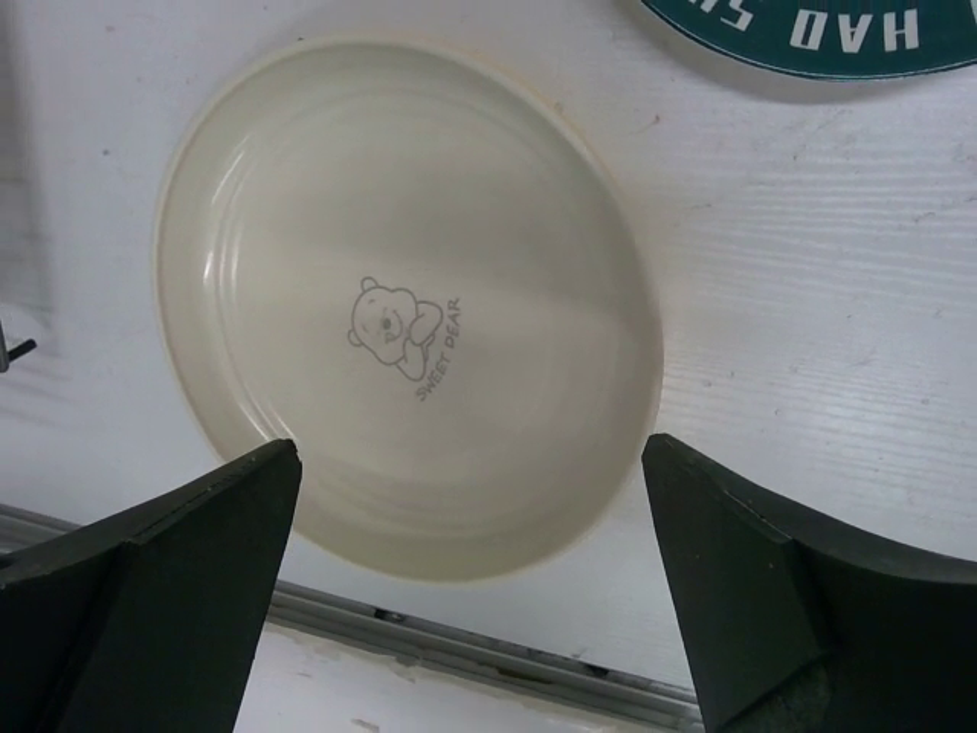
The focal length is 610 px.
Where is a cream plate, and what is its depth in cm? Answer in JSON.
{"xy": [411, 307], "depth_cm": 23.6}
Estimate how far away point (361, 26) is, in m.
0.204
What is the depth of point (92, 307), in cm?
28.5
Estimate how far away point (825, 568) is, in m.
0.070
